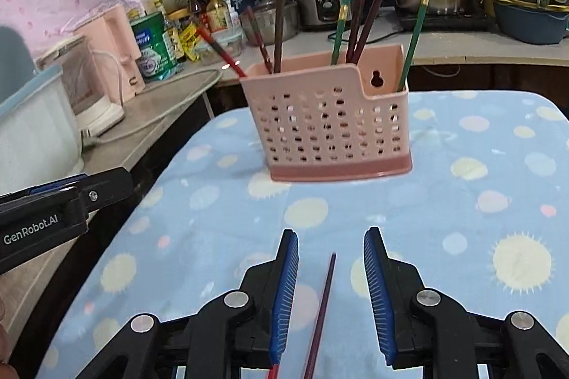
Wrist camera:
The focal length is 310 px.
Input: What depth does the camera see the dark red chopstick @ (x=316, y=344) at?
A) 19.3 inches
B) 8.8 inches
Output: B
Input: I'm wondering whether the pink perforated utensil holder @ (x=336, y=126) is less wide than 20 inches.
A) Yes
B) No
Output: A
